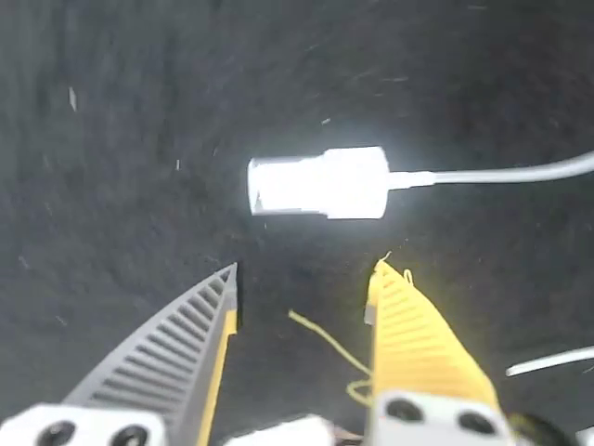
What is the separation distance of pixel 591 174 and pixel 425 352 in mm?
101

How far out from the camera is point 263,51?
0.119 m

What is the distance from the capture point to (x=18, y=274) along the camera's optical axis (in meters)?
0.160

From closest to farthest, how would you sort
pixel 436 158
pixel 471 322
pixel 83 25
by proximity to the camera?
pixel 83 25 < pixel 436 158 < pixel 471 322

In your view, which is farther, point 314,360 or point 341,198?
point 314,360

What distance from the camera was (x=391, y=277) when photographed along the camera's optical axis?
126 millimetres

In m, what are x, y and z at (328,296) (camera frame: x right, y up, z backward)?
(0.017, -0.032, -0.172)

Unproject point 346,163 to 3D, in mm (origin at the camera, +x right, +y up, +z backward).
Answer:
(20, 18, -138)

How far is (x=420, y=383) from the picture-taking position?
86mm

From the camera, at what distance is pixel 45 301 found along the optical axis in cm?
16.8

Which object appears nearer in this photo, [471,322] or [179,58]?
[179,58]

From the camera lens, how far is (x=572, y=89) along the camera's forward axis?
12.9cm

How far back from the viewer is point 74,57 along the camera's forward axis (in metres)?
0.119

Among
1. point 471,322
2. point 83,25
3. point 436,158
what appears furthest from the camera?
point 471,322

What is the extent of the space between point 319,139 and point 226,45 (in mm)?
39

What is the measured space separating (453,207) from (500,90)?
42 mm

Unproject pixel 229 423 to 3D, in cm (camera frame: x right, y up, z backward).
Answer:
(-2.9, -10.5, -21.7)

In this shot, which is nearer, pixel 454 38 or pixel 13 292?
pixel 454 38

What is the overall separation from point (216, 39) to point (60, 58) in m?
0.044

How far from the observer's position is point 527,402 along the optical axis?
21.9 cm

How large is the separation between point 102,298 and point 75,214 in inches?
1.57

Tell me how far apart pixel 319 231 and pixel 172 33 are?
3.14 inches

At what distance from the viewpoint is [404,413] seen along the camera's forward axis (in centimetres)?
7.6
